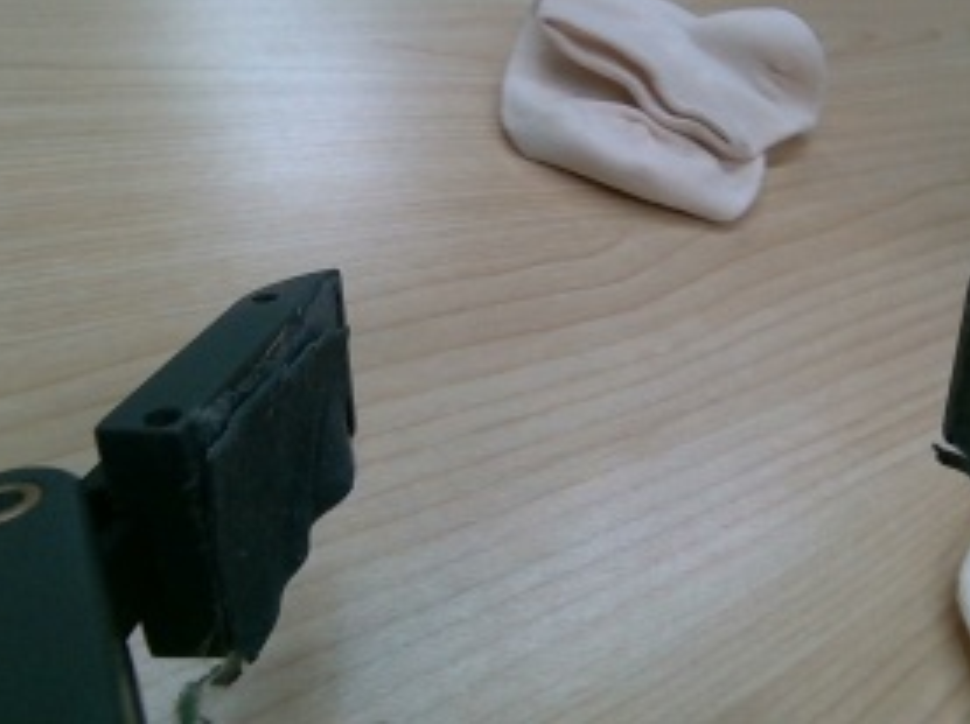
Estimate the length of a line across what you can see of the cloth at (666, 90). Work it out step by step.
Real size ≈ 9.5 cm
Edge pixels: (514, 43), (798, 131)
Apparent size = √((798 - 514)² + (131 - 43)²) = 297 px
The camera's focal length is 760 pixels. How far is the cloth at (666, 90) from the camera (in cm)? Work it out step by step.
Distance = focal length × real size / apparent size = 760 × 9.5 / 297 = 24.3 cm
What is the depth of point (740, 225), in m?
0.21
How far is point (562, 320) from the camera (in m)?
0.17
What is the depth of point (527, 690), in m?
0.12
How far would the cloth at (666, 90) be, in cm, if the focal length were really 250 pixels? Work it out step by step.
Distance = focal length × real size / apparent size = 250 × 9.5 / 297 = 8.0 cm
